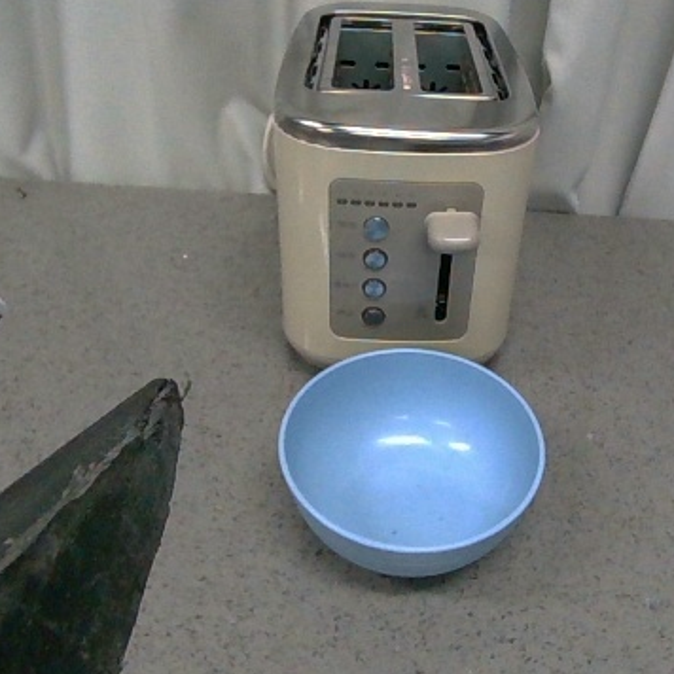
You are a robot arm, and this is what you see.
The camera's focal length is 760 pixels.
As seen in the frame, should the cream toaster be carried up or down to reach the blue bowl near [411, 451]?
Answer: down
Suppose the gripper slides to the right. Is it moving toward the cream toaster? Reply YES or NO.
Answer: NO
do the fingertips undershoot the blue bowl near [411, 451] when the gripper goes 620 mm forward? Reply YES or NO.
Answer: NO
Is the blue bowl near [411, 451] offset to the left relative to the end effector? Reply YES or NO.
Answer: YES
